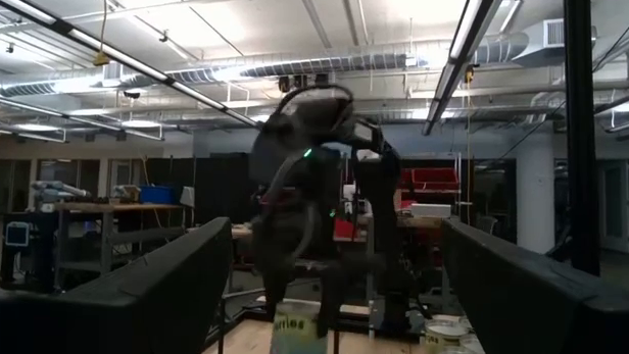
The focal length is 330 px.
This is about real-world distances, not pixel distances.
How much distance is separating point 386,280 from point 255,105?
472.0 centimetres

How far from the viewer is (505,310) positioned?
0.079 m

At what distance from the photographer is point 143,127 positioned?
5289mm

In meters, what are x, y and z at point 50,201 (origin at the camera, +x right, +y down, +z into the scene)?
(-2.924, 0.271, 3.608)

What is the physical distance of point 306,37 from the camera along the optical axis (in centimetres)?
373.0

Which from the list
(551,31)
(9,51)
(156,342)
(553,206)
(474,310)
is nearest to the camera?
(156,342)

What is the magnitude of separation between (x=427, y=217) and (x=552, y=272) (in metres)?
3.025

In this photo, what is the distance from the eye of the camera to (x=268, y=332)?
0.723 meters

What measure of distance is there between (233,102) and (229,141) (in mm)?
647

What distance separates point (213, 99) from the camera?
490.1 centimetres

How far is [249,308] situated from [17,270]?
4091mm

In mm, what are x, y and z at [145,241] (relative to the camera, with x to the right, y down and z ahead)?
(-1912, 727, 3705)

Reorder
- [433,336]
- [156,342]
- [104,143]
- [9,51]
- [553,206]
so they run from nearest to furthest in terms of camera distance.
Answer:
[156,342] → [433,336] → [9,51] → [553,206] → [104,143]

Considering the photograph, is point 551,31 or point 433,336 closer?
point 433,336

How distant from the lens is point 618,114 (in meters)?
4.700

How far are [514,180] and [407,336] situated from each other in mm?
4894

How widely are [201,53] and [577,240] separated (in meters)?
4.219

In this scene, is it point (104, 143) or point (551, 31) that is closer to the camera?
point (551, 31)

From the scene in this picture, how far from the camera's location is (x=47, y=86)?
4.341m

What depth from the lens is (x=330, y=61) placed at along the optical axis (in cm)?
374.6

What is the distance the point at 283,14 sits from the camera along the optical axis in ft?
11.019

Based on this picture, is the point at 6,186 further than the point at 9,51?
Yes

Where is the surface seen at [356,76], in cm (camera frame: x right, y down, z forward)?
(60.3, -144.5, 473.4)
